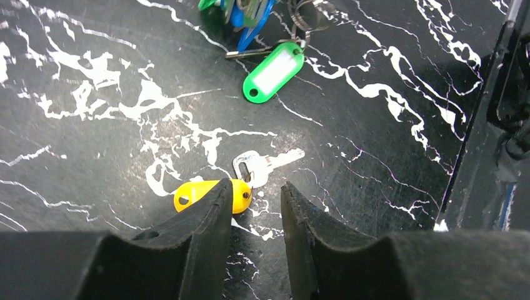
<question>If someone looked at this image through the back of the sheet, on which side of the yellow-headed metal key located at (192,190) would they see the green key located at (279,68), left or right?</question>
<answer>left</answer>
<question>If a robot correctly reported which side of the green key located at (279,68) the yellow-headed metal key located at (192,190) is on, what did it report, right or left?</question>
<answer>left</answer>
